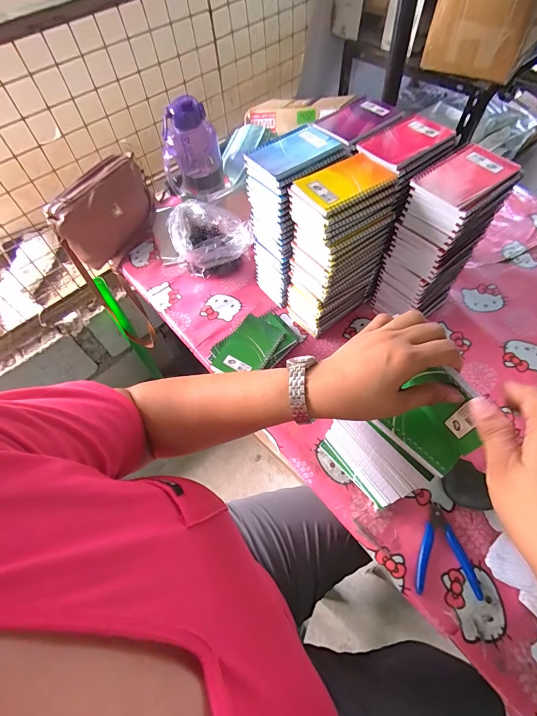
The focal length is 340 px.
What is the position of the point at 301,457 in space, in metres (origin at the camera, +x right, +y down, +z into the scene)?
(0.055, 0.165, 0.566)

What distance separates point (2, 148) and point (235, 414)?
759 millimetres

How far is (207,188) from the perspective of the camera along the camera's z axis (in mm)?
908

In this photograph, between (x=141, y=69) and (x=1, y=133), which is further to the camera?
(x=141, y=69)

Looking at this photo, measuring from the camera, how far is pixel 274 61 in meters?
0.977

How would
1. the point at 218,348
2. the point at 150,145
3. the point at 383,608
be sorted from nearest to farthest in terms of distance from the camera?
the point at 218,348 → the point at 150,145 → the point at 383,608

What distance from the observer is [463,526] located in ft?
1.653

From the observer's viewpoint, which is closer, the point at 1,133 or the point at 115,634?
the point at 115,634

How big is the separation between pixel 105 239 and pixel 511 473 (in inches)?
34.12

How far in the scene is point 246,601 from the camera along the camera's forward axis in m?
0.265

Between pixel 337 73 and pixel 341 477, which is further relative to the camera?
pixel 337 73

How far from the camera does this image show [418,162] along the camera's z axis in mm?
499

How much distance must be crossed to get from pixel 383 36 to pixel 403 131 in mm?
700

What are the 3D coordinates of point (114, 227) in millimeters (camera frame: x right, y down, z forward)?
(-363, -307, 803)

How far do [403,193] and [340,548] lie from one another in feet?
1.830

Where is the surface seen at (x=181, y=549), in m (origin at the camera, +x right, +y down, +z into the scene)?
(-0.066, 0.146, 0.259)

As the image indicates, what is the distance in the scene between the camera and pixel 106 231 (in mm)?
796

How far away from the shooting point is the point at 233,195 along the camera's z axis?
85.9 centimetres

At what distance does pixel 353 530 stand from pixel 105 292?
2.656 ft

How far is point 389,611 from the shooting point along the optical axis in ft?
3.354

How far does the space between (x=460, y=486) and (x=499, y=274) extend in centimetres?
48.2

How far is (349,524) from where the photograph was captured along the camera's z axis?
514 millimetres

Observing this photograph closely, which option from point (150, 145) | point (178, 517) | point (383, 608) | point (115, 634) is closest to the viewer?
point (115, 634)
